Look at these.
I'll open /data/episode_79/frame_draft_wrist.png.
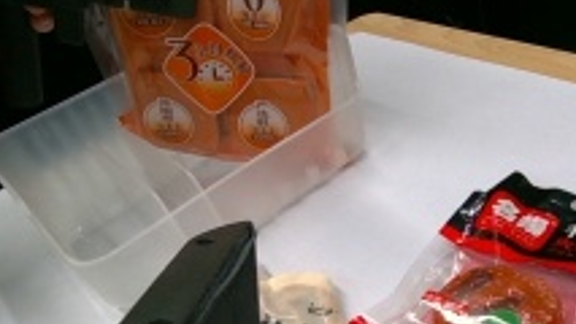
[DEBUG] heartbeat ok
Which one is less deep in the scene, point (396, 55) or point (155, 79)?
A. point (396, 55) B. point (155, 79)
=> B
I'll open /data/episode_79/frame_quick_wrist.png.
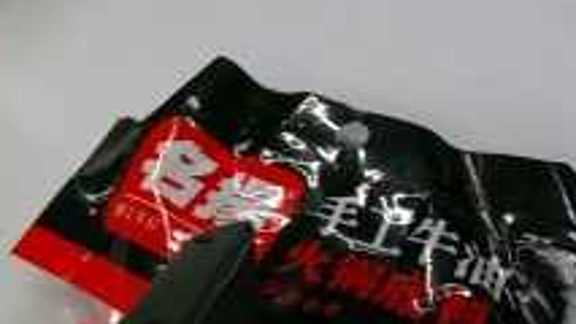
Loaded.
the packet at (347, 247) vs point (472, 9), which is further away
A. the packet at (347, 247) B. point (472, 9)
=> B
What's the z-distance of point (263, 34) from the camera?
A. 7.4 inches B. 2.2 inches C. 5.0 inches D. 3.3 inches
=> A
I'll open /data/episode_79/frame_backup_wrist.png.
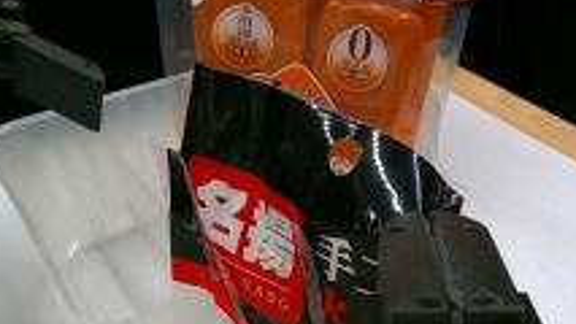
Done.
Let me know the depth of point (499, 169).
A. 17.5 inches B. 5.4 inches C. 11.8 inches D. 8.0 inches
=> A
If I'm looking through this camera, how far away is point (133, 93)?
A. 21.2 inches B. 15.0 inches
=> B
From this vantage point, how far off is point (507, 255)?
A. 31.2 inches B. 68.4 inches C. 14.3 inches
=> C
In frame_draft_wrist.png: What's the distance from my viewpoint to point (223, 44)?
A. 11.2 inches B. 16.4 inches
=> B
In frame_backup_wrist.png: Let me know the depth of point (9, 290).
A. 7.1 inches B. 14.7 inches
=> B
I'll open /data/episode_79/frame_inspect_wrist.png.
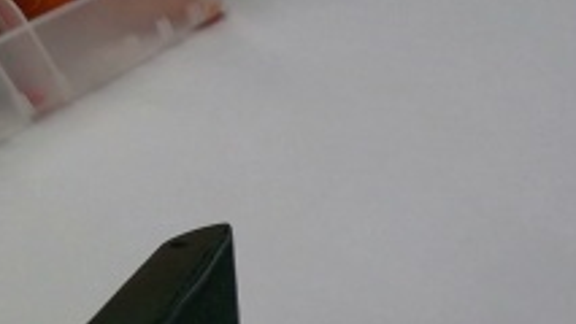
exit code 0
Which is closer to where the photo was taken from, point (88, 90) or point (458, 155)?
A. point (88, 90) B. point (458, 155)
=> B
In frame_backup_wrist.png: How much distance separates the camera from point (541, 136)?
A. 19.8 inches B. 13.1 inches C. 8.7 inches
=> A
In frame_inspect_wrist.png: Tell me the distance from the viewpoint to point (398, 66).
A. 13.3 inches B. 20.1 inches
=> A
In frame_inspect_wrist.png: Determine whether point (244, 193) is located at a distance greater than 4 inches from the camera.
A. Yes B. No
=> A
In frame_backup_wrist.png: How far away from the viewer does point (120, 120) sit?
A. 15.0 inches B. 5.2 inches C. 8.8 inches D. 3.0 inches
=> A
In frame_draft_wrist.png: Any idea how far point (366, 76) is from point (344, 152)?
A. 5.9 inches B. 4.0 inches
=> A
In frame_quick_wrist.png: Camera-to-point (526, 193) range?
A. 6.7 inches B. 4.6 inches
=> B
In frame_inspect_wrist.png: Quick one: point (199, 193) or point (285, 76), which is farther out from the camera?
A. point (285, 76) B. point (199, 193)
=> A
